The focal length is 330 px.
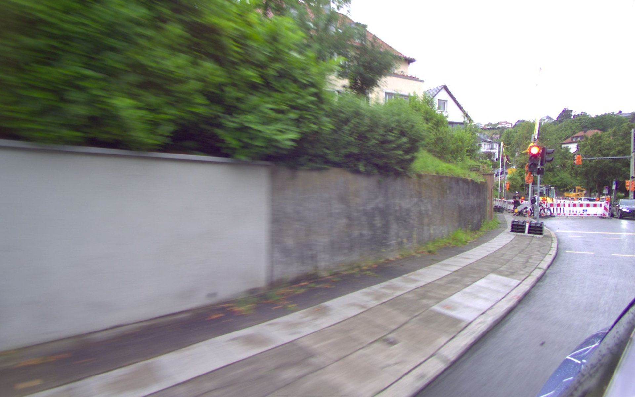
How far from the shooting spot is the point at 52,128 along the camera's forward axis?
282 centimetres

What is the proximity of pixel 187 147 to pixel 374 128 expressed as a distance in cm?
327

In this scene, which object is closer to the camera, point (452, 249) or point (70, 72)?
point (70, 72)

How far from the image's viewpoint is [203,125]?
4.44 metres

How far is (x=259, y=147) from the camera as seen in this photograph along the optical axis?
13.1 ft

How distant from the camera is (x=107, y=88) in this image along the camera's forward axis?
2996mm

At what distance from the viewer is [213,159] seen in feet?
12.5

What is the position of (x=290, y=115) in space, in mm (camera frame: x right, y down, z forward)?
(-289, -994, 4267)

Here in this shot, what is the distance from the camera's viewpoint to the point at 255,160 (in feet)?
13.7

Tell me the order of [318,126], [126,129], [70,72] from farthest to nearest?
[318,126] → [126,129] → [70,72]

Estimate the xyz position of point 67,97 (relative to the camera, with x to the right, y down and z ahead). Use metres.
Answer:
(-2.11, -0.80, 2.81)

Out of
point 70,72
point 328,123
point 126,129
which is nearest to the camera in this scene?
point 70,72

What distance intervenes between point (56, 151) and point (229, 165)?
1.66 metres

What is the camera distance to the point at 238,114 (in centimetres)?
379

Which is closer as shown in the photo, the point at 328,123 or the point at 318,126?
the point at 318,126

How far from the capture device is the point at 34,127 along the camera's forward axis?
2735mm

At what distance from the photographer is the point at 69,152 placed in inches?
116

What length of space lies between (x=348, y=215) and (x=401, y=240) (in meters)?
1.92

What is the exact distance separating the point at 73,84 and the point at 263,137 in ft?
6.17

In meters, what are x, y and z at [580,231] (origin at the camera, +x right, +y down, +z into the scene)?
(11.08, 1.45, 13.59)

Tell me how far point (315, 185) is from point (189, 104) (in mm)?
2149

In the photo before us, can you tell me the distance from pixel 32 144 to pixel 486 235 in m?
11.7

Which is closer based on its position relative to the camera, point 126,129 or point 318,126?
point 126,129
